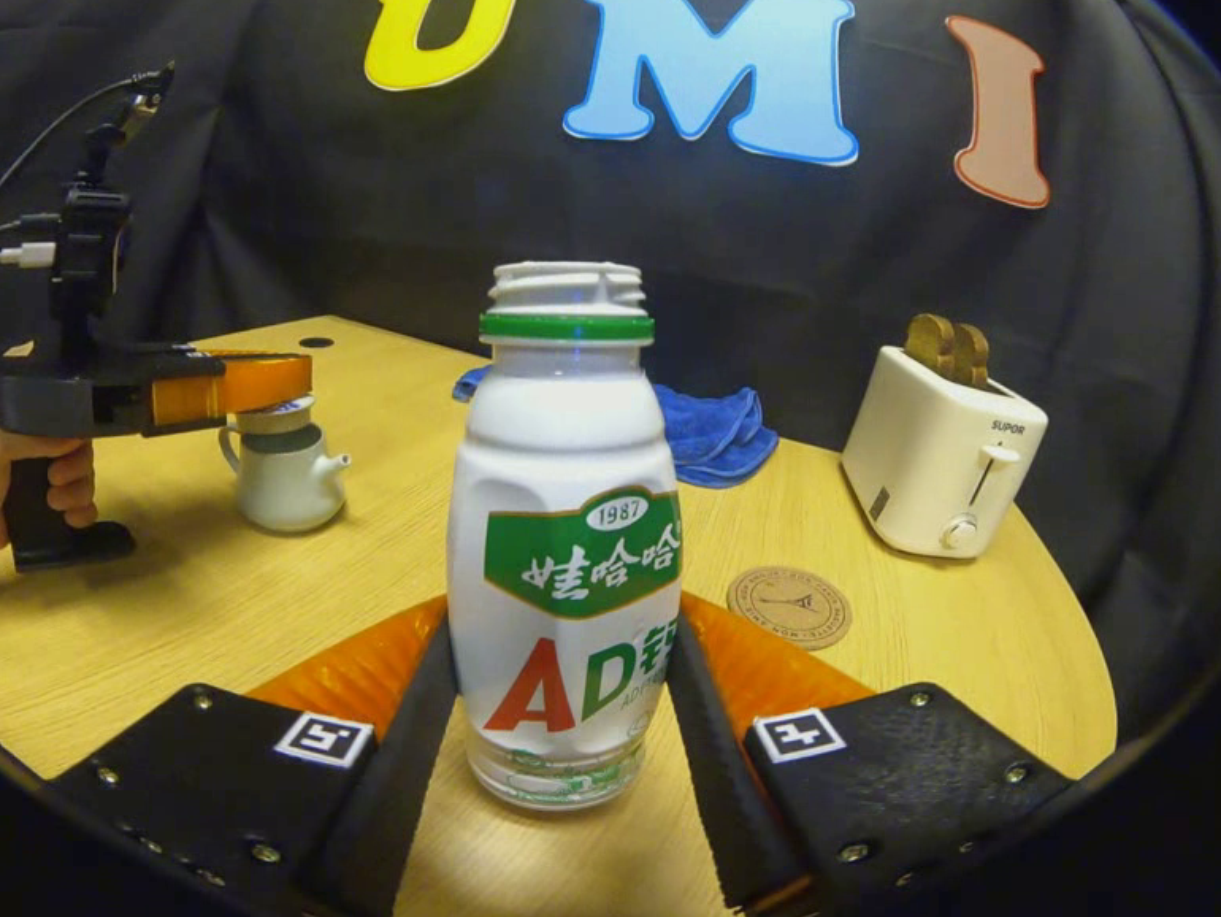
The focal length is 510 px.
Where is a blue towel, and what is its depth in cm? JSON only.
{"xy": [720, 440], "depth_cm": 48.6}
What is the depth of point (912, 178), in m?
0.428
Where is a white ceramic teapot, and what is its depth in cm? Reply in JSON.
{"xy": [290, 476], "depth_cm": 28.5}
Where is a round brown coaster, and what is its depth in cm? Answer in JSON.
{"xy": [784, 598], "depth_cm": 29.8}
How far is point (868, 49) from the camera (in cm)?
38.8
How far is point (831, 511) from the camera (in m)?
0.418
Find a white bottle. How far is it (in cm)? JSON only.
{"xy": [565, 511], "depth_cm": 8.6}
